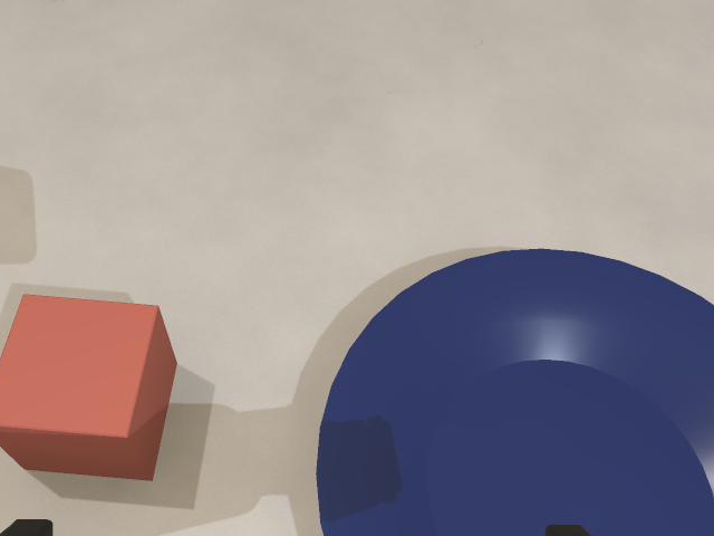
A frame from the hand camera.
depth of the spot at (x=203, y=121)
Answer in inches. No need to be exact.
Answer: 11 inches
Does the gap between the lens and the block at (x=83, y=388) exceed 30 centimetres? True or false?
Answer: False
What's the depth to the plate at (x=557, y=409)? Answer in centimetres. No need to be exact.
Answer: 23 centimetres
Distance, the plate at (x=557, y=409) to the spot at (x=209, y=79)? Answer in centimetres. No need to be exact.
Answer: 19 centimetres
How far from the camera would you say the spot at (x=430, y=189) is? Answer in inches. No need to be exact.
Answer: 11 inches
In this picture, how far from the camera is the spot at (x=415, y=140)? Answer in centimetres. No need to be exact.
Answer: 29 centimetres
